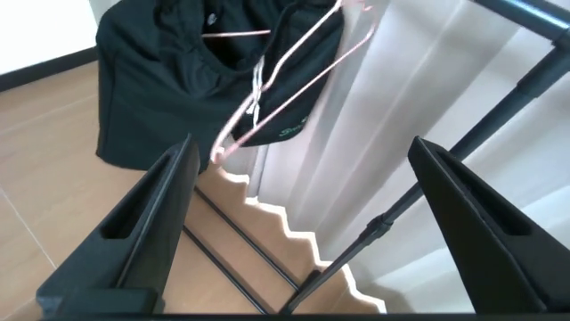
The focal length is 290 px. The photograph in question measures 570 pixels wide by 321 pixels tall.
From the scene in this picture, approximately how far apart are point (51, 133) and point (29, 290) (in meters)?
0.719

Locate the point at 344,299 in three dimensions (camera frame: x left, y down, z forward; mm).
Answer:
(-255, 570, 1177)

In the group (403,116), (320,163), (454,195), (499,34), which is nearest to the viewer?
(454,195)

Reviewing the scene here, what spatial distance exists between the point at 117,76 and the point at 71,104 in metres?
1.203

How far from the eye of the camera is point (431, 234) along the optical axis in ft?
2.714

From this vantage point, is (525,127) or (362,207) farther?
(362,207)

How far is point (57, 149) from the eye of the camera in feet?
4.303

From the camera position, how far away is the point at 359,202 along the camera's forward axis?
0.938 meters

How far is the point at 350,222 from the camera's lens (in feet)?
3.421

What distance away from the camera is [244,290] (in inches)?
43.47

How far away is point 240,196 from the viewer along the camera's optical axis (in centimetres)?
133.0

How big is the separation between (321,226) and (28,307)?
1.093 meters

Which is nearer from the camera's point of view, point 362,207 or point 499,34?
point 499,34

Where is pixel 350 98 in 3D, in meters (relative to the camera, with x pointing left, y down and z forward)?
(-0.164, -0.152, 0.690)

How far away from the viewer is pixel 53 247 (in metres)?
1.092

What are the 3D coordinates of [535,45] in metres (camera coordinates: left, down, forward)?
(-0.375, -0.171, 0.415)

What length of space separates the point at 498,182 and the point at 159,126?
0.751 meters

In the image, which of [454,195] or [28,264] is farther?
[28,264]

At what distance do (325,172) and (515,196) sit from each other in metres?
0.501

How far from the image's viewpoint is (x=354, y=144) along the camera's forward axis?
772mm

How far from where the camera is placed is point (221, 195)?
1312mm

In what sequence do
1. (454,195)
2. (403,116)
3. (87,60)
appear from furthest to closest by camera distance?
(87,60) → (403,116) → (454,195)

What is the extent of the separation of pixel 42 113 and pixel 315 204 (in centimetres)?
142.1
